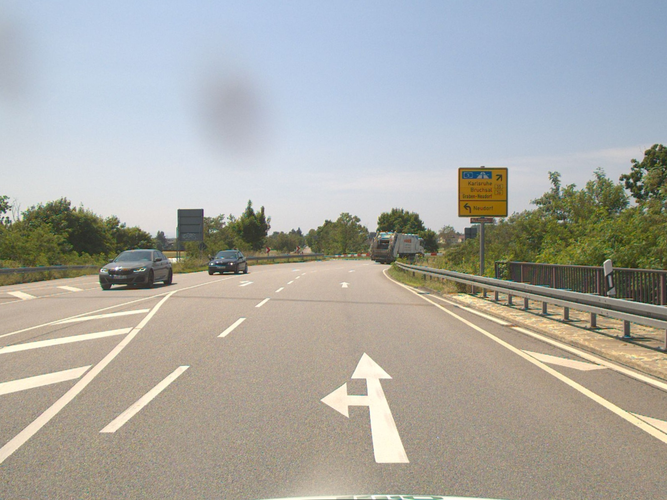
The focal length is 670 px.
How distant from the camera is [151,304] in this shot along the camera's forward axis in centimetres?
1774

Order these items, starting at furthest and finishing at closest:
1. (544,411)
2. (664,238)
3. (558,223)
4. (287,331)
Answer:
(558,223), (664,238), (287,331), (544,411)

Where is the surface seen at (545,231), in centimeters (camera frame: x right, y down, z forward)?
(997, -85, 3142)

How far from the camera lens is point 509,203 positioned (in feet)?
78.2

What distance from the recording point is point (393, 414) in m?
6.21

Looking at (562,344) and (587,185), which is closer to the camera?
(562,344)

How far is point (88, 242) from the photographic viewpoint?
67.2 metres

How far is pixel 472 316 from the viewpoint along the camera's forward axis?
1538 cm

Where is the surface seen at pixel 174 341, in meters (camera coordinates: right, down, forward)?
(-2.53, 1.40, 10.80)

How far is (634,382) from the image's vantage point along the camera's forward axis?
303 inches

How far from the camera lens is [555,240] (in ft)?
96.3

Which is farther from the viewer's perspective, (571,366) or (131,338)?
(131,338)

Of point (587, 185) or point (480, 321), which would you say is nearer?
point (480, 321)

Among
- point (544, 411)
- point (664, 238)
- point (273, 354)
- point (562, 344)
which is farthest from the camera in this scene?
point (664, 238)

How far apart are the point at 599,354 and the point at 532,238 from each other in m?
21.9

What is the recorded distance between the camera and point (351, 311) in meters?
16.2

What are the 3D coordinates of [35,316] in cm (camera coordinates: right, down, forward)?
(-661, 142, 1517)

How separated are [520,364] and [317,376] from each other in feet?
9.19

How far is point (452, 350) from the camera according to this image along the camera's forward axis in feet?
33.1

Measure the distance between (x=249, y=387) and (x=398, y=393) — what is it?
1.63m

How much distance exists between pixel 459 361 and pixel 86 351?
5.27 metres

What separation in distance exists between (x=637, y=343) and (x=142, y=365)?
7.24 m

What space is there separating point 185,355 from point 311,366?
6.61ft
